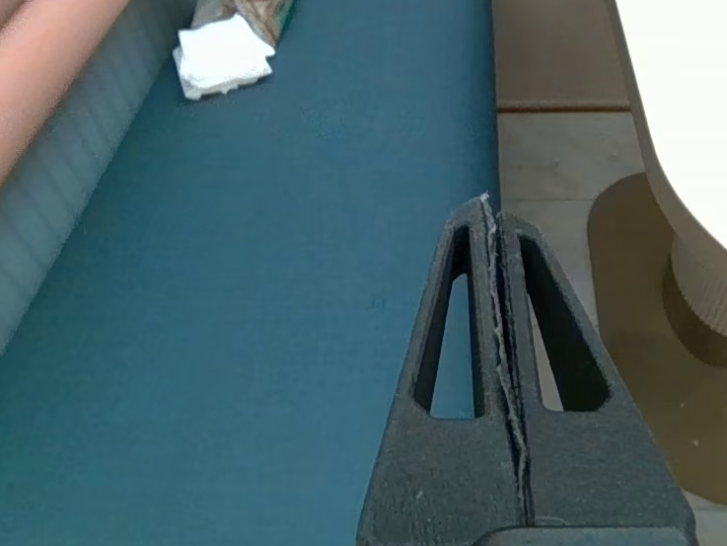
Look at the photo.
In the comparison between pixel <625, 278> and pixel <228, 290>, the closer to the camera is pixel <228, 290>.
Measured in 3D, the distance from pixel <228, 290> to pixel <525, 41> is 43 inches.
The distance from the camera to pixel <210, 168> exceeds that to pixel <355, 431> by 11 inches.
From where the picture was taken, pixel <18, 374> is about 28 inches away.
